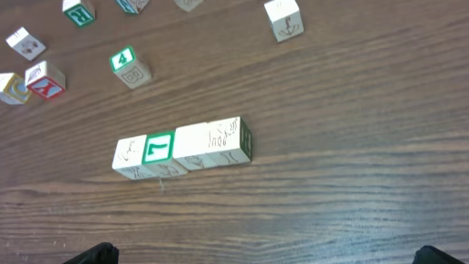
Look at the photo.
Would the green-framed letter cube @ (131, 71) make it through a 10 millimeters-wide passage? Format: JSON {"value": false}
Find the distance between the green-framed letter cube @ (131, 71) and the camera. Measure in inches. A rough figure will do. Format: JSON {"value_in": 13}
